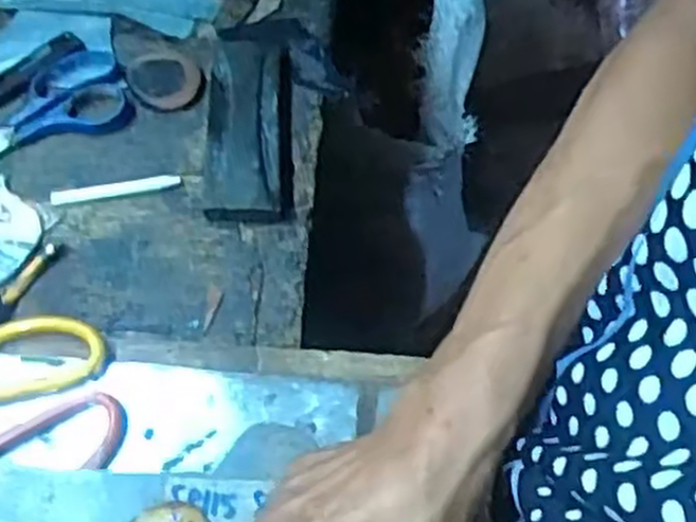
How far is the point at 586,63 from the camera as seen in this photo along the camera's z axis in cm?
185.4

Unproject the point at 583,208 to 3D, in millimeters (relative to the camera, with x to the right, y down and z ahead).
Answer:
(101, -23, 365)

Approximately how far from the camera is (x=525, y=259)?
36.8 cm

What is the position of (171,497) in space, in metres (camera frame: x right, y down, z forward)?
(-0.089, 0.119, 0.422)

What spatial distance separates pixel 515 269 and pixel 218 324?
0.688 feet

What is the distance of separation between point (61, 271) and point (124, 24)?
0.237m

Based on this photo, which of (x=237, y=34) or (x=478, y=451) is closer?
(x=478, y=451)

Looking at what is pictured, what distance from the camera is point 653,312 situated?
300 millimetres

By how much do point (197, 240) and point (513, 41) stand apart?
1.457 meters

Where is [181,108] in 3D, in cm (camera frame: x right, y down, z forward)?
(-12.0, -11.0, 60.1)

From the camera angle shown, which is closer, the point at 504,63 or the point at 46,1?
the point at 46,1

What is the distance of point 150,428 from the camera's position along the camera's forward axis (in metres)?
0.447

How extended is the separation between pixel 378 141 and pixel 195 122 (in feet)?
0.899

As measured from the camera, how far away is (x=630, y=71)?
1.219 feet

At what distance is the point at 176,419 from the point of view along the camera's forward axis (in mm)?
449

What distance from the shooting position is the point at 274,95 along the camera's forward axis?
1.974ft

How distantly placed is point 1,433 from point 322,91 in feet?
1.062

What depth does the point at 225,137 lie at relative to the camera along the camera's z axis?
57.9 centimetres

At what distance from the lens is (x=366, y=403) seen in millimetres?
449

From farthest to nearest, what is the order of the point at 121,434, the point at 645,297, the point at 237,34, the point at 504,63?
the point at 504,63, the point at 237,34, the point at 121,434, the point at 645,297

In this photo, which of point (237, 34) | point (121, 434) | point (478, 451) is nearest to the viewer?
point (478, 451)

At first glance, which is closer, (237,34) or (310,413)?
(310,413)

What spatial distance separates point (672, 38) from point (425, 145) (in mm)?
494
